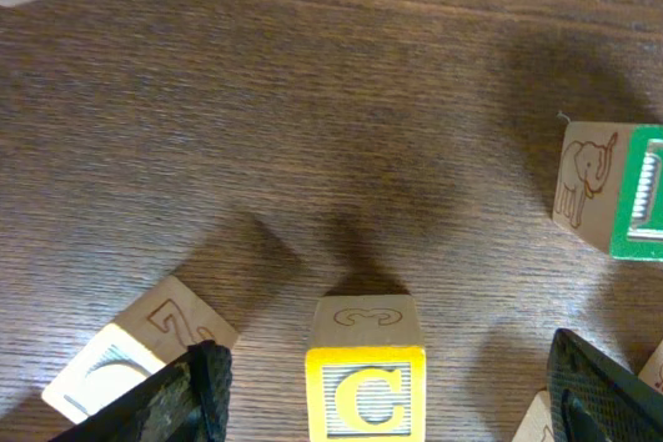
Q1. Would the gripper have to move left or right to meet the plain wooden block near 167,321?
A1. Left

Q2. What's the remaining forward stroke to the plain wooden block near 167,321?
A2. 15 mm

